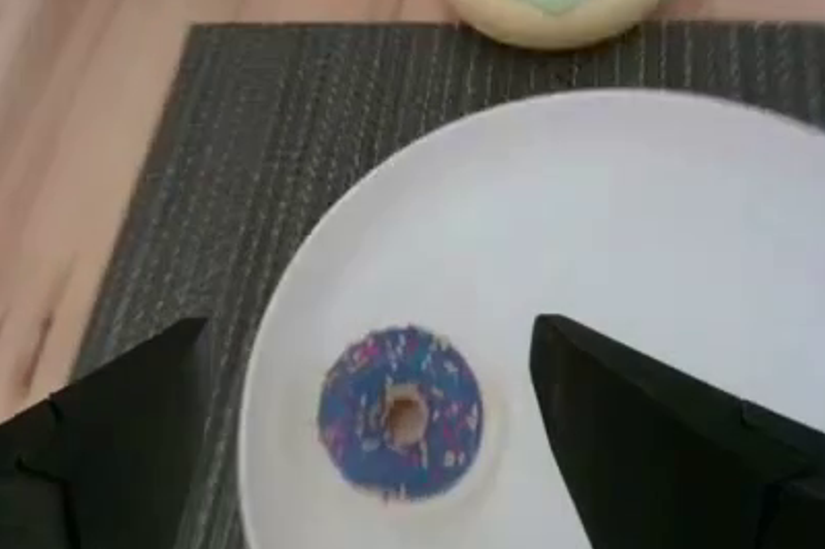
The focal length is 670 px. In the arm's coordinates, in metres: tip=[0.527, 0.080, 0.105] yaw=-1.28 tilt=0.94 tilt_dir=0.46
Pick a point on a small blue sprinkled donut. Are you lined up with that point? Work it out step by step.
Small blue sprinkled donut: at (399, 413)
Where the gripper would land if lowered vertically: (423, 459)
Gap right in the image: about -0.005 m
Gap up in the image: about 0.012 m
Image right, in the arm's axes = (cos(yaw), sin(yaw)) = (cos(-1.28), sin(-1.28)) = (0.287, -0.958)
Image up, in the arm's axes = (-sin(yaw), cos(yaw)) = (0.958, 0.287)
Move = gap right * image right + gap up * image up = -0.005 * (0.287, -0.958) + 0.012 * (0.958, 0.287) = (0.010, 0.008) m
New position = tip + move = (0.527, 0.080) + (0.010, 0.008) = (0.537, 0.088) m
Distance to move = sqrt(0.010^2 + 0.008^2) = 0.013 m
Lined up (within 0.02 m)? 0.013 < 0.02, so yes
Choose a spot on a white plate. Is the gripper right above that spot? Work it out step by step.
White plate: at (807, 269)
Where the gripper would land if lowered vertically: (423, 459)
Gap right in the image: about 0.109 m
Gap up in the image: about 0.048 m
Image right, in the arm's axes = (cos(yaw), sin(yaw)) = (cos(-1.28), sin(-1.28)) = (0.287, -0.958)
Image up, in the arm's axes = (-sin(yaw), cos(yaw)) = (0.958, 0.287)
Move = gap right * image right + gap up * image up = 0.109 * (0.287, -0.958) + 0.048 * (0.958, 0.287) = (0.077, -0.091) m
New position = tip + move = (0.527, 0.080) + (0.077, -0.091) = (0.604, -0.011) m
Distance to move = sqrt(0.077^2 + (-0.091)^2) = 0.119 m
Lined up (within 0.02 m)? 0.119 >= 0.02, so no
